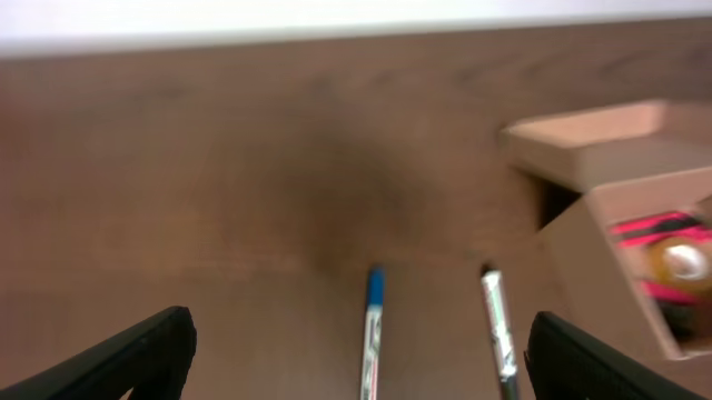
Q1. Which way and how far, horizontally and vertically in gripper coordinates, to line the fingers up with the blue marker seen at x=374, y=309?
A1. right by 0.015 meters, down by 0.180 meters

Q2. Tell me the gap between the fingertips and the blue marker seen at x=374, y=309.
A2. 0.270 meters

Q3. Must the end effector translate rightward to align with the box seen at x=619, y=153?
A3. yes

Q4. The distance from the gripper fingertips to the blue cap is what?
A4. 0.280 meters

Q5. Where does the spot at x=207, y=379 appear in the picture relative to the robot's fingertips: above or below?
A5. below

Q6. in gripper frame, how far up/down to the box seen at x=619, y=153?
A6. down by 0.052 meters

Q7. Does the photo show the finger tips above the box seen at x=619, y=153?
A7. no

